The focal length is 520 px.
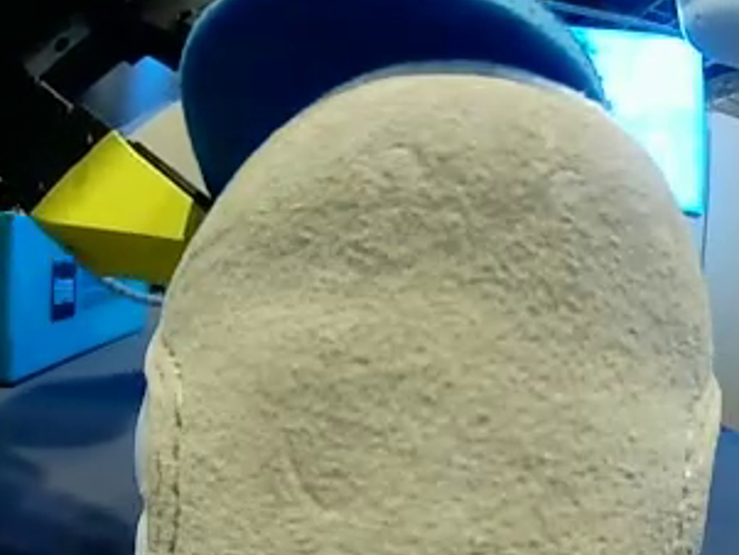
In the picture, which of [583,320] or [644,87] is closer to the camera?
[583,320]

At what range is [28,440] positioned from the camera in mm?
245

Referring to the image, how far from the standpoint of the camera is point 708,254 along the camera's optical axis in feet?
6.868

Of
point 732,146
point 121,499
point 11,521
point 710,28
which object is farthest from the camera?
point 732,146

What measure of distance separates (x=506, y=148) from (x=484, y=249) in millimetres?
12

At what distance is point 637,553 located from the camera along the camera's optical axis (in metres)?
0.043

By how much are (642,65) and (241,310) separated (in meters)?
1.916

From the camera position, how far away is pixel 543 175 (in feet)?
0.180

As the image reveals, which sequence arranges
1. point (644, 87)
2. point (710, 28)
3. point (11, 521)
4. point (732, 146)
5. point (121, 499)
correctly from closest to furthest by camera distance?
point (11, 521), point (121, 499), point (710, 28), point (644, 87), point (732, 146)

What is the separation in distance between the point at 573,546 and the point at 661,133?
6.033 feet

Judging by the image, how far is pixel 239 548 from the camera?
0.045 metres

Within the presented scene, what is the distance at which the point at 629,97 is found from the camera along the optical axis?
1559 millimetres

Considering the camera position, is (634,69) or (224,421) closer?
(224,421)

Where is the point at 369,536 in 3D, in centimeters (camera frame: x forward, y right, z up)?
(4.4, 0.0, -2.4)

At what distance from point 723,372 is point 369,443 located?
2662 millimetres

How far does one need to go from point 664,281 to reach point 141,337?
2.172 feet

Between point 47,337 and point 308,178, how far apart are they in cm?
46.5

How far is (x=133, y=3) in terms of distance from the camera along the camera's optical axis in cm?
11.6

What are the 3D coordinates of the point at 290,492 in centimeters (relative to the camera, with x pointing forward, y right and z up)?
(4.7, -0.8, -2.0)

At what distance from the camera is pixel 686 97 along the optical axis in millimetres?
1477

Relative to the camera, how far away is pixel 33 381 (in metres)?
0.370

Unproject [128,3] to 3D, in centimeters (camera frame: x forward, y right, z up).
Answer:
(11.6, -6.4, 7.7)

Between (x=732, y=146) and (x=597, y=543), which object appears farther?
(x=732, y=146)
